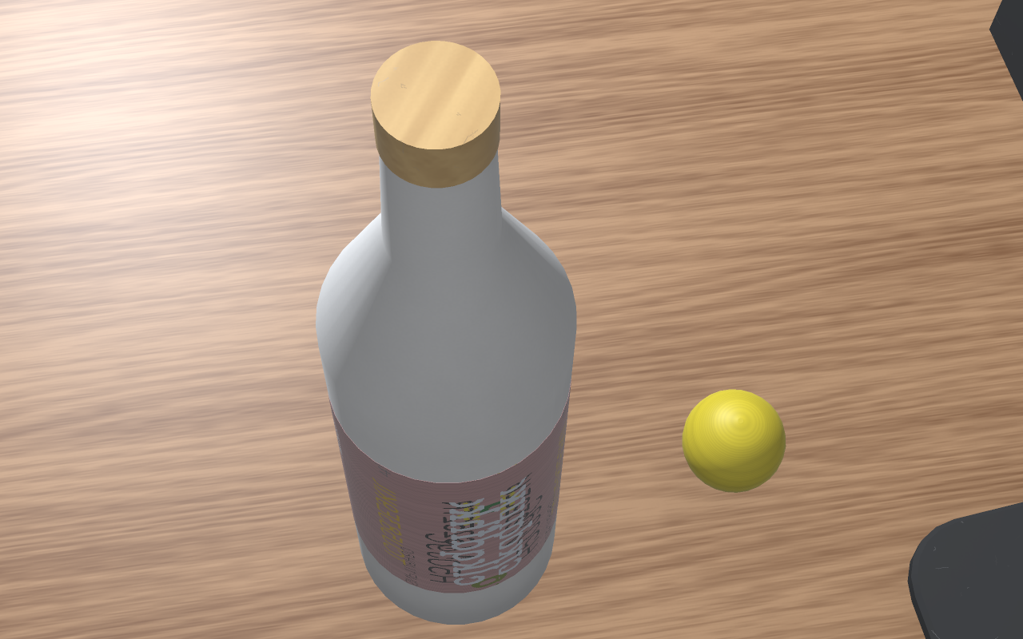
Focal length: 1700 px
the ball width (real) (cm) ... 3.9
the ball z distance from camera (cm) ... 63.9
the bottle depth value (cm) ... 45.9
